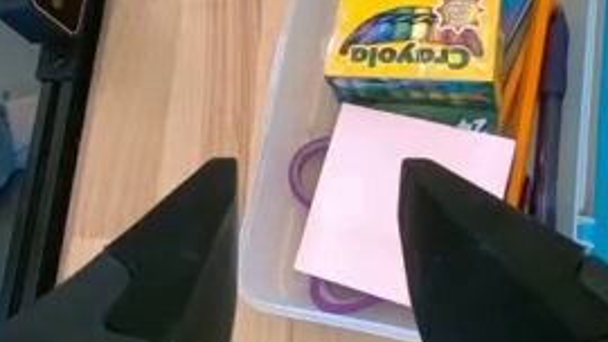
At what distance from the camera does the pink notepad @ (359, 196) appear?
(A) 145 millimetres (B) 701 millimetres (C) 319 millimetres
(C) 319 millimetres
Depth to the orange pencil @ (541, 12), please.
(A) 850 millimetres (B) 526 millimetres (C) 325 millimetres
(C) 325 millimetres
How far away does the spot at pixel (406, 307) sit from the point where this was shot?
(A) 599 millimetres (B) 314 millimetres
(B) 314 millimetres
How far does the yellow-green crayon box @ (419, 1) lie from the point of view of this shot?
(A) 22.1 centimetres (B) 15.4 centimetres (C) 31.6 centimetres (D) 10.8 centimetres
(C) 31.6 centimetres
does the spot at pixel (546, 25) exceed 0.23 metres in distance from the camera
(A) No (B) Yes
(B) Yes
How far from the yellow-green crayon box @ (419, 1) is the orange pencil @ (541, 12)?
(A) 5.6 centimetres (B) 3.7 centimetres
(A) 5.6 centimetres
